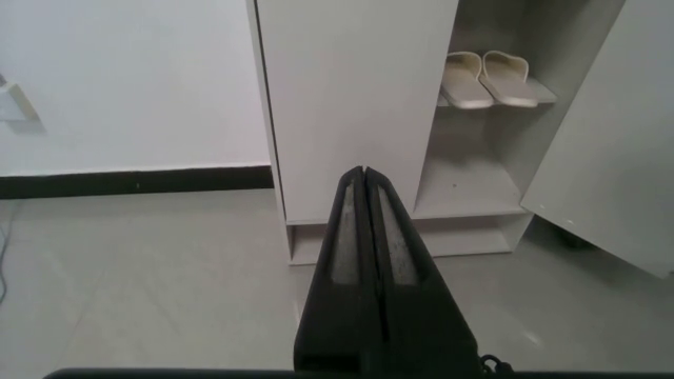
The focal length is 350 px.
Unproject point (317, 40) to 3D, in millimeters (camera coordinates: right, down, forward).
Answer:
(-20, -184, 416)

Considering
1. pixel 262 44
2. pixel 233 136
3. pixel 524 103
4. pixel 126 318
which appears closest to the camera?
pixel 262 44

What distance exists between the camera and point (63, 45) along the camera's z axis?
2.135ft

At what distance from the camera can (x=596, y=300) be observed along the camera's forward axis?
2.292 feet

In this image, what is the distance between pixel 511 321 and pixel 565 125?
1.238 feet

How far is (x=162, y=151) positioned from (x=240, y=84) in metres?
0.26

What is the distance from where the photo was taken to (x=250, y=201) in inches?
34.35

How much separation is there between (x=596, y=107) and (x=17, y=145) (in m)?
1.14

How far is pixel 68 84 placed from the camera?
699 mm

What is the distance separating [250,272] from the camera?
0.73m

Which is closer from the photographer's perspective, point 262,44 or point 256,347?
point 262,44

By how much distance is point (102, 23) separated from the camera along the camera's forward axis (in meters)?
0.63

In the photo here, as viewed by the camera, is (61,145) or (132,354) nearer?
(132,354)

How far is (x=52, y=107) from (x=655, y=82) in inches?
41.45

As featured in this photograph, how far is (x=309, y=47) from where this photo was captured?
1.380 ft

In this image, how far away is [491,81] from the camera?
0.59 m

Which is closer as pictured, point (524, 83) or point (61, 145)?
point (524, 83)

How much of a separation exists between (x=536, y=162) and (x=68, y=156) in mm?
1013

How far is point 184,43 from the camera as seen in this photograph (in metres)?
0.66

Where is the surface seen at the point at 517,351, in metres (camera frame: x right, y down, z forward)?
(0.337, 0.291, 0.629)

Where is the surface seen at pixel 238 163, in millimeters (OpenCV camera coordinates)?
(-237, -73, 855)

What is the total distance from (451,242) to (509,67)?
37.0cm

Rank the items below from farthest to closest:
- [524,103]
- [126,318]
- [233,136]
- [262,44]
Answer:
[233,136] → [126,318] → [524,103] → [262,44]
